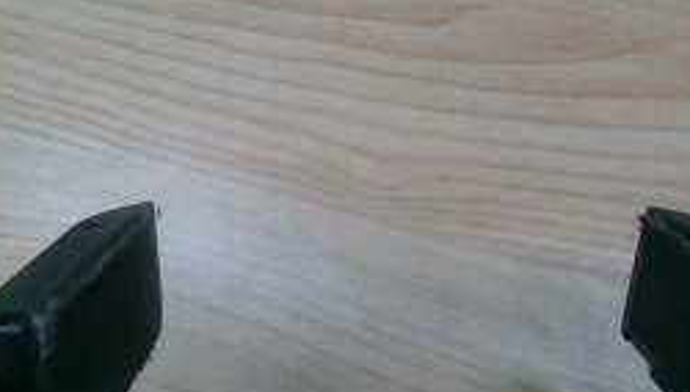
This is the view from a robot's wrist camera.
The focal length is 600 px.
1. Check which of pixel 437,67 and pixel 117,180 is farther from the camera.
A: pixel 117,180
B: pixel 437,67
B
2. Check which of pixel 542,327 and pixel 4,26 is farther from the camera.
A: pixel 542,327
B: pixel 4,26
B
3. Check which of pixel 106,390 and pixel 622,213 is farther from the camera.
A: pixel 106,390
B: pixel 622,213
B
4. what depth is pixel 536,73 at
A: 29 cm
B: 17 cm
B
